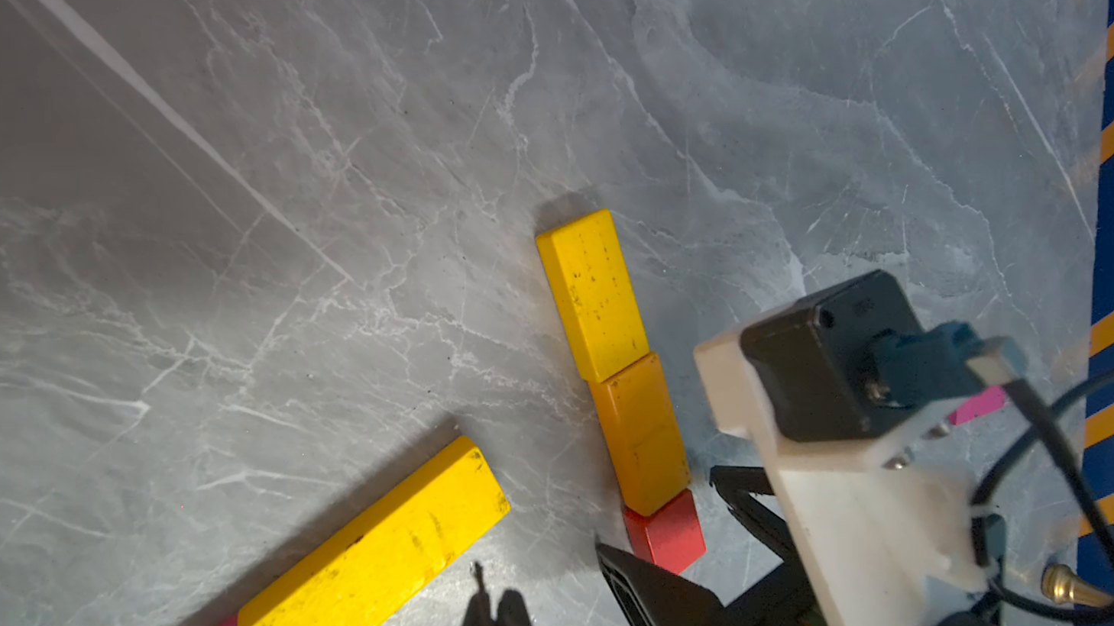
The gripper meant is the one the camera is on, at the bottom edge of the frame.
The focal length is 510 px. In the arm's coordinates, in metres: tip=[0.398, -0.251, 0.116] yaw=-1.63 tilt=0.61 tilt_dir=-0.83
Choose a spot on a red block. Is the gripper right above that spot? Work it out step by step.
Red block: at (665, 538)
Going straight down, the gripper lands at: (379, 469)
Error right in the image: about 0.123 m
Error up in the image: about -0.042 m
Image right, in the arm's axes = (cos(yaw), sin(yaw)) = (cos(-1.63), sin(-1.63)) = (-0.059, -0.998)
Image up, in the arm's axes = (-sin(yaw), cos(yaw)) = (0.998, -0.059)
Move = error right * image right + error up * image up = 0.123 * (-0.059, -0.998) + (-0.042) * (0.998, -0.059) = (-0.049, -0.120) m
Target = tip + move = (0.398, -0.251) + (-0.049, -0.120) = (0.349, -0.371) m
Length of the move = sqrt((-0.049)^2 + (-0.120)^2) = 0.130 m
Lined up (within 0.02 m)? 0.130 >= 0.02, so no
